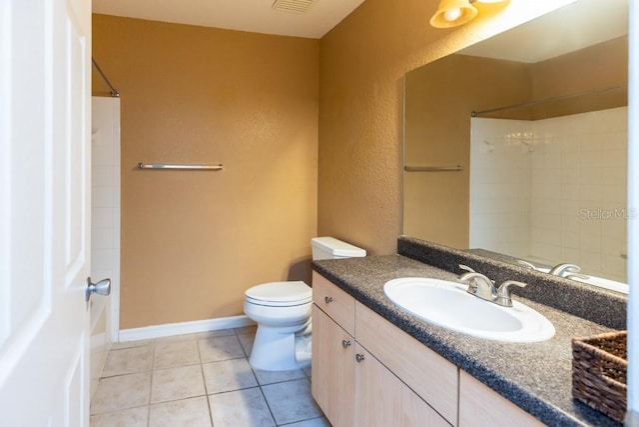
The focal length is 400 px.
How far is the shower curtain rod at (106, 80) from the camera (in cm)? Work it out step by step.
Endpoints: (91, 58), (119, 97)
Actual size ≈ 31.6 cm
Apparent size = √((119 - 91)² + (97 - 58)²) = 48 px
Depth = focal length · actual size / apparent size = 400 · 31.6 / 48 = 263.3 cm
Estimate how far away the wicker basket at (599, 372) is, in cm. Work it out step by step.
Endpoints: (619, 331), (620, 424)
Actual size ≈ 15.7 cm
Apparent size = √((620 - 619)² + (424 - 331)²) = 93 px
Depth = focal length · actual size / apparent size = 400 · 15.7 / 93 = 67.5 cm
